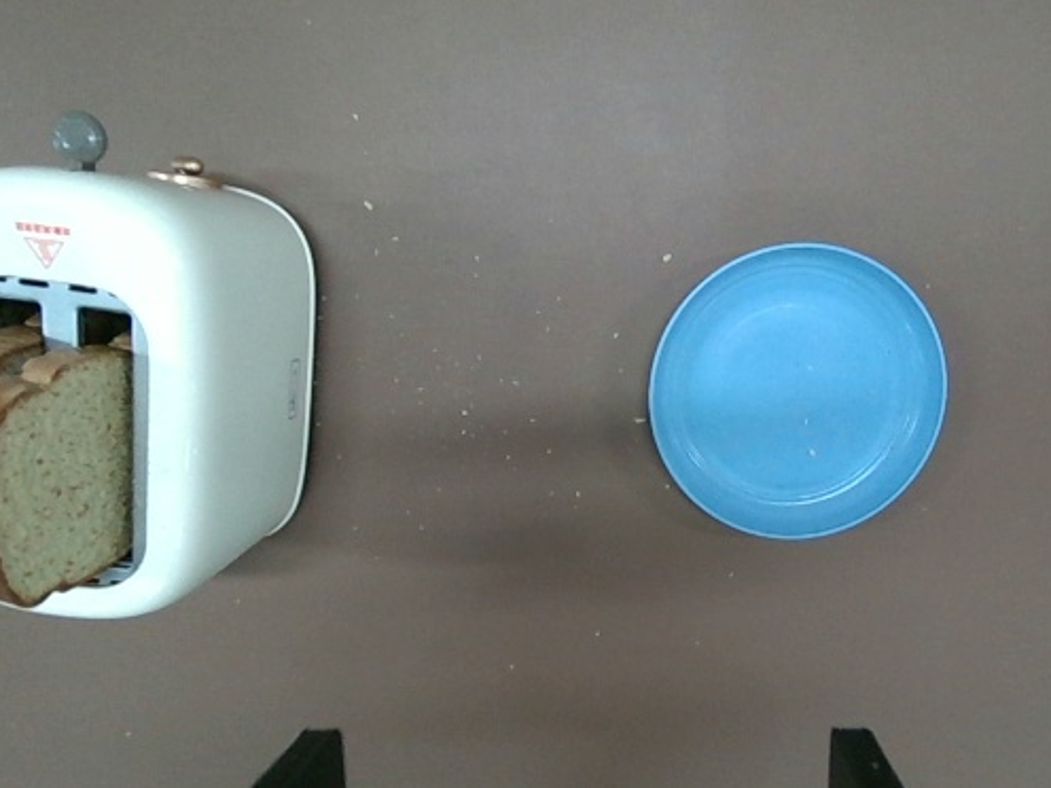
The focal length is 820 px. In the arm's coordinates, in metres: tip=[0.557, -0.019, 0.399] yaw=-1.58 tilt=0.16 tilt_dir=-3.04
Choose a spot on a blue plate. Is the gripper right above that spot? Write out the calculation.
Blue plate: pixel (797, 378)
Spot straight below the gripper: (615, 380)
Error right in the picture ~ 0.124 m
Error up in the picture ~ -0.002 m
Picture right, in the arm's axes = (cos(yaw), sin(yaw)) = (cos(-1.58), sin(-1.58)) = (-0.009, -1.000)
Picture up, in the arm's axes = (-sin(yaw), cos(yaw)) = (1.000, -0.009)
Move = error right * picture right + error up * picture up = 0.124 * (-0.009, -1.000) + (-0.002) * (1.000, -0.009) = (-0.003, -0.124) m
Goal = tip + move = (0.557, -0.019) + (-0.003, -0.124) = (0.554, -0.143) m
Distance to move = sqrt((-0.003)**2 + (-0.124)**2) = 0.124 m
Lined up (within 0.02 m)? 0.124 >= 0.02, so no
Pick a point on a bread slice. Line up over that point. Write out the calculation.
Bread slice: pixel (45, 435)
Spot straight below the gripper: (615, 380)
Error right in the picture ~ -0.244 m
Error up in the picture ~ 0.020 m (measured parallel to the ground, though from here the point appears below the landing spot)
Picture right, in the arm's axes = (cos(yaw), sin(yaw)) = (cos(-1.58), sin(-1.58)) = (-0.009, -1.000)
Picture up, in the arm's axes = (-sin(yaw), cos(yaw)) = (1.000, -0.009)
Move = error right * picture right + error up * picture up = -0.244 * (-0.009, -1.000) + 0.020 * (1.000, -0.009) = (0.022, 0.244) m
Goal = tip + move = (0.557, -0.019) + (0.022, 0.244) = (0.579, 0.225) m
Distance to move = sqrt(0.022**2 + 0.244**2) = 0.245 m
Lined up to begin with (within 0.02 m)? 0.245 >= 0.02, so no
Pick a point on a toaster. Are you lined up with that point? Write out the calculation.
Toaster: pixel (181, 261)
Spot straight below the gripper: (615, 380)
Error right in the picture ~ -0.200 m
Error up in the picture ~ 0.090 m
Picture right, in the arm's axes = (cos(yaw), sin(yaw)) = (cos(-1.58), sin(-1.58)) = (-0.009, -1.000)
Picture up, in the arm's axes = (-sin(yaw), cos(yaw)) = (1.000, -0.009)
Move = error right * picture right + error up * picture up = -0.200 * (-0.009, -1.000) + 0.090 * (1.000, -0.009) = (0.092, 0.199) m
Goal = tip + move = (0.557, -0.019) + (0.092, 0.199) = (0.649, 0.180) m
Distance to move = sqrt(0.092**2 + 0.199**2) = 0.219 m
Lined up (within 0.02 m)? 0.219 >= 0.02, so no
